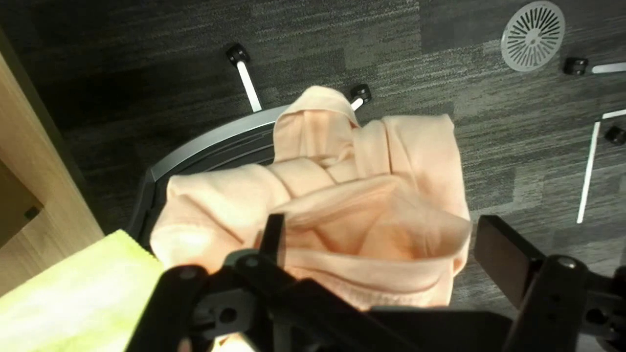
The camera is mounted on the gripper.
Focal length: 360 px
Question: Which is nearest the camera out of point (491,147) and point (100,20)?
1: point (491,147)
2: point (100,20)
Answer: 2

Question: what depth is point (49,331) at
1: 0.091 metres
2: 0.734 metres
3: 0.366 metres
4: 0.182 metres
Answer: 4

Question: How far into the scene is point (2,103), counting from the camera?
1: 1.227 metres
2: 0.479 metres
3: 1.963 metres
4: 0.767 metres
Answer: 2

